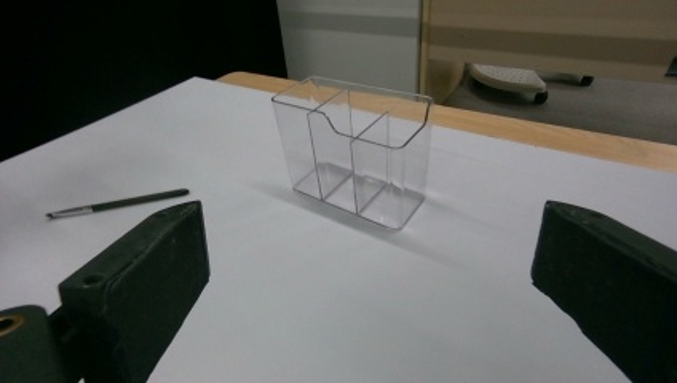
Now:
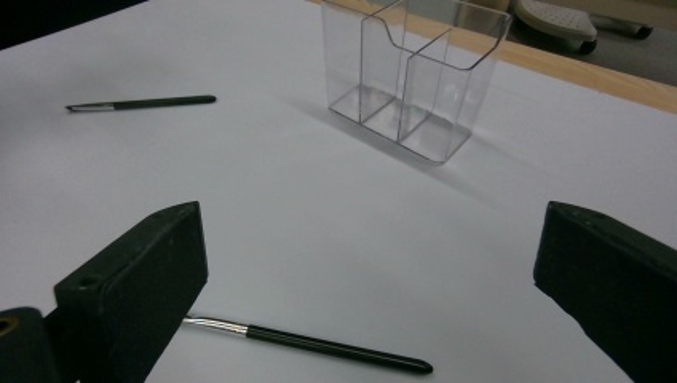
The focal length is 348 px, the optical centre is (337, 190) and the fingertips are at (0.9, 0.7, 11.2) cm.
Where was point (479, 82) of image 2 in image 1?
[416, 155]
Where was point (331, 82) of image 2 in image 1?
[292, 165]
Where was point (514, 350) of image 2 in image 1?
out of view
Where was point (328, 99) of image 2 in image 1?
[291, 181]
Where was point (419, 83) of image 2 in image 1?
[366, 161]
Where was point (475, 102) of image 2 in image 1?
[419, 171]
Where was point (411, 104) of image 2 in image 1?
[367, 177]
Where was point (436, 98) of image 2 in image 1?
[388, 169]
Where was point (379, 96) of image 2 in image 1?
[335, 174]
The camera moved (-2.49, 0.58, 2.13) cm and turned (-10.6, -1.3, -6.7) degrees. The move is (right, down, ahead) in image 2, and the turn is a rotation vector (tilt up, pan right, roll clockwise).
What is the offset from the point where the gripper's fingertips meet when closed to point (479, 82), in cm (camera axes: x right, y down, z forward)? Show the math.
Same point in image 1: (416, 155)
Lens distortion: small
Without the rotation = (416, 155) rotated by (10.6, 1.3, 6.7) degrees = (435, 98)
Disparity in x = 435 - 479 = -44 px
Pixels from centre = 435 - 337 = 98 px
Depth = (focal length * move right - pixels from centre * move ahead) / disparity = (348 * (-2.49) - 98 * 2.13) / (-44) = (-866.52 - 208.74) / (-44) = -1075.26 / (-44) = 24.4 cm
Right of the camera = (x - centre x) * depth / focal length = (479 - 337) * 24.4 / 348 = 10.0 cm
Down from the camera = (y - centre y) * depth / focal length = (82 - 190) * 24.4 / 348 = -7.6 cm
Offset = (right, down, depth) - fingertips = (10.0, -7.6, 24.4) - (0.9, 0.7, 11.2) = (9.1, -8.3, 13.2) cm
Between the fingers? no
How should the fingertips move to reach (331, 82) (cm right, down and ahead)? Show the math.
Same point in image 1: (292, 165)
Lens distortion: small
Without the rotation = (292, 165) rotated by (10.6, 1.3, 6.7) degrees = (306, 94)
Disparity in x = 306 - 331 = -25 px
Pixels from centre = 306 - 337 = -31 px
Depth = (focal length * move right - pixels from centre * move ahead) / disparity = (348 * (-2.49) - (-31) * 2.13) / (-25) = (-866.52 - (-66.03)) / (-25) = -800.49 / (-25) = 32.0 cm
Right of the camera = (x - centre x) * depth / focal length = (331 - 337) * 32.0 / 348 = -0.6 cm
Down from the camera = (y - centre y) * depth / focal length = (82 - 190) * 32.0 / 348 = -9.9 cm
Offset = (right, down, depth) - fingertips = (-0.6, -9.9, 32.0) - (0.9, 0.7, 11.2) = (-1.5, -10.6, 20.8) cm
Between the fingers? no
